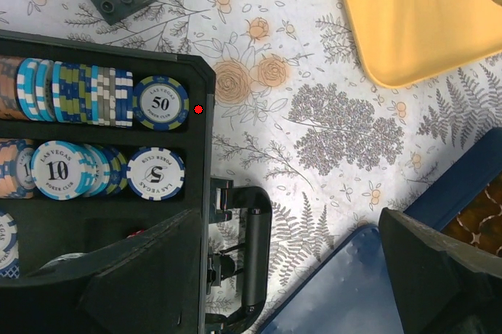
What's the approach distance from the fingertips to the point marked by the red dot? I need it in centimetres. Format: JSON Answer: {"result_cm": 10.6}
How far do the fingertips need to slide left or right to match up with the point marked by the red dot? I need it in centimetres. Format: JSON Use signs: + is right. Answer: {"right_cm": -7.1}
